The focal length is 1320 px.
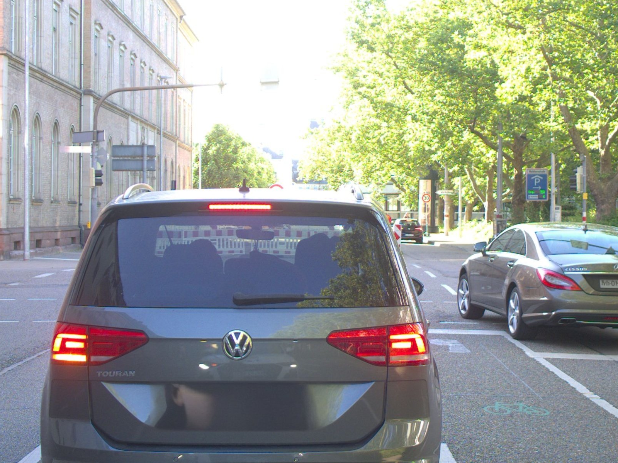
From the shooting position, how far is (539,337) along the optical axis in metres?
15.7

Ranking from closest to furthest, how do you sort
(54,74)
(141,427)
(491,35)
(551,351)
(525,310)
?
(141,427) < (551,351) < (525,310) < (54,74) < (491,35)

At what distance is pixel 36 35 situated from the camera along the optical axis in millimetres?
40646

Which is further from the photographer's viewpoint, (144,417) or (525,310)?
(525,310)

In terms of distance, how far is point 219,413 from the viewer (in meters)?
5.29

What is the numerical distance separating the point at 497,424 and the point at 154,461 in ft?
15.3

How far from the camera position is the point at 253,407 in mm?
5333

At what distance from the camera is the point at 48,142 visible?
1707 inches

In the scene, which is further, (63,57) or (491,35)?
(491,35)

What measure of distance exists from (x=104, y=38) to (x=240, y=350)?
46.3 meters

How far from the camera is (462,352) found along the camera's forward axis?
14.5 meters

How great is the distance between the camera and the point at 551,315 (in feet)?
49.0

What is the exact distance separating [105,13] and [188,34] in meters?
29.2

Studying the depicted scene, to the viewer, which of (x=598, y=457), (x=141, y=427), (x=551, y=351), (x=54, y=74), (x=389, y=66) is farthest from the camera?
(x=389, y=66)

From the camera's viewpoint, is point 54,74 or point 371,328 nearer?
point 371,328

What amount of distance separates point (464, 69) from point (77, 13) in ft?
61.6

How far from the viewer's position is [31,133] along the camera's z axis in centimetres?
4040

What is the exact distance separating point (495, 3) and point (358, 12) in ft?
74.8

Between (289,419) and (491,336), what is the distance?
1111cm

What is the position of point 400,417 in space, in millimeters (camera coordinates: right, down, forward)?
(378, 762, 5455)

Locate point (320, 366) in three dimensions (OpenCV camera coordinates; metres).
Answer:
(0.05, 0.54, 5.31)

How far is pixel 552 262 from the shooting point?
49.6ft

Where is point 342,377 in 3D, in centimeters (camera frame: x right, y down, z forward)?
(13, 58, 532)
